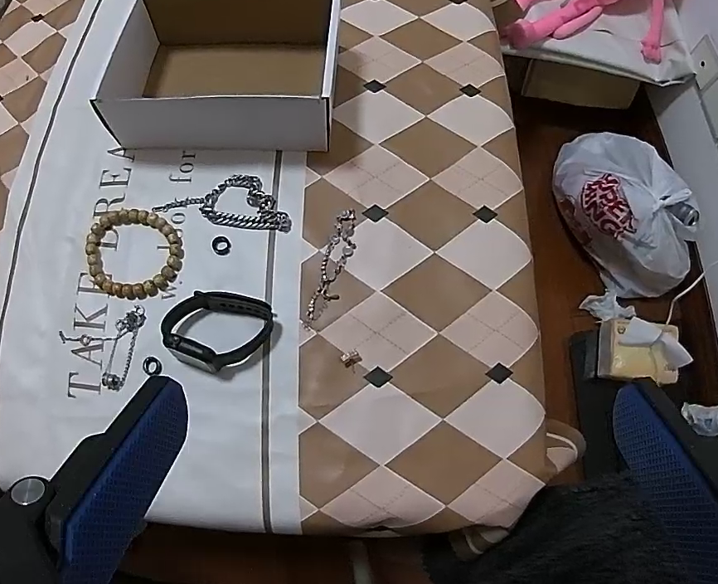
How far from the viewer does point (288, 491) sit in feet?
1.048

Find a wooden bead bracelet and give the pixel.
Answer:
[133,254]

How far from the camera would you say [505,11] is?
58.7 centimetres

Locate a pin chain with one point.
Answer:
[123,343]

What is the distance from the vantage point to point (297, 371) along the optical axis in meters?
0.343

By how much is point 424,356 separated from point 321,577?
0.512 metres

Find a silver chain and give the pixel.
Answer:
(247, 202)

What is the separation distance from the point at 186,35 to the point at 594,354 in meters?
0.734

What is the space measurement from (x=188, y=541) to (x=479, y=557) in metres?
0.515

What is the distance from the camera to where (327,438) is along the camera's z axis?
330 millimetres

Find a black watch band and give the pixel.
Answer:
(220,323)

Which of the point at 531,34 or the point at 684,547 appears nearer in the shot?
the point at 684,547

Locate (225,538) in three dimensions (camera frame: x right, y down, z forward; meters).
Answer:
(-0.203, 0.371, 0.685)

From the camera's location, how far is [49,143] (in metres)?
0.386

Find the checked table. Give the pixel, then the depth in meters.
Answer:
(429, 252), 0.369 meters

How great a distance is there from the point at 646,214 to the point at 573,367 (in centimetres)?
27.4

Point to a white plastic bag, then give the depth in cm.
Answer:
[624, 211], 66.9 cm

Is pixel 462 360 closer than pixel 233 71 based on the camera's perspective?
Yes

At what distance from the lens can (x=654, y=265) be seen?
0.713m

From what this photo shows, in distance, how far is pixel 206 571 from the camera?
668 millimetres

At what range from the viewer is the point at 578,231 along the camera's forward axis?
775mm

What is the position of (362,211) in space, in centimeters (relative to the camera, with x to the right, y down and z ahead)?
(0.3, -5.9, 37.6)

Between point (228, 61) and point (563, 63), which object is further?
point (563, 63)
